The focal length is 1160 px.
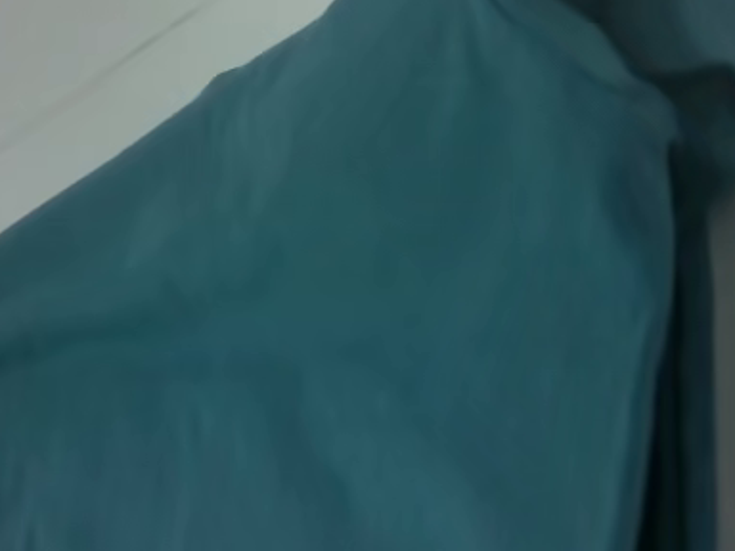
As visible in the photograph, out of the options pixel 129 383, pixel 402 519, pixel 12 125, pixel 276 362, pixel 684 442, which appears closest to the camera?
pixel 684 442

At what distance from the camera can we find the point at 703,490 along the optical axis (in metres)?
0.23

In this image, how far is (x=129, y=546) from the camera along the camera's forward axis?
1.144 ft

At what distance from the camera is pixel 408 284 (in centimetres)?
30.7

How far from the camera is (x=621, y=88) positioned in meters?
0.27

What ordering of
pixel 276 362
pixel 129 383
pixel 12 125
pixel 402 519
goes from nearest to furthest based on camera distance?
pixel 402 519 → pixel 276 362 → pixel 129 383 → pixel 12 125

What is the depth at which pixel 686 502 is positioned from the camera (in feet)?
0.76

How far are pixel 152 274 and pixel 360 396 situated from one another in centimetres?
11.8

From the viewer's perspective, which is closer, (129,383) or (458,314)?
(458,314)

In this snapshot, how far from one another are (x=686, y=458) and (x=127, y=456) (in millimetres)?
195

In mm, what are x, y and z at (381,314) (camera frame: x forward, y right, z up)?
(310, 4, -10)

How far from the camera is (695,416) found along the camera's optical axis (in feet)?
0.78

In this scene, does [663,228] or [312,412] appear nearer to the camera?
[663,228]

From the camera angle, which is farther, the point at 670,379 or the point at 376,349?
the point at 376,349

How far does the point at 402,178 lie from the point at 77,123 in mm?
245

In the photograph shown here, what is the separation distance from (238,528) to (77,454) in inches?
3.90

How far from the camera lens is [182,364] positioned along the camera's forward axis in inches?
14.48

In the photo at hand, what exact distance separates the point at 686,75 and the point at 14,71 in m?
0.42

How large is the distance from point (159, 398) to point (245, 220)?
64mm

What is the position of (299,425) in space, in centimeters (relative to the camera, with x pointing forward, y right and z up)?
(31.6, -1.9, -4.1)

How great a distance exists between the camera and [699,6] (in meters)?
0.27

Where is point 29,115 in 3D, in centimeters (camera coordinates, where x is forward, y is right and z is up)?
(56.1, -16.6, 7.9)

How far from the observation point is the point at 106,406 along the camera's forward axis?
0.39 m
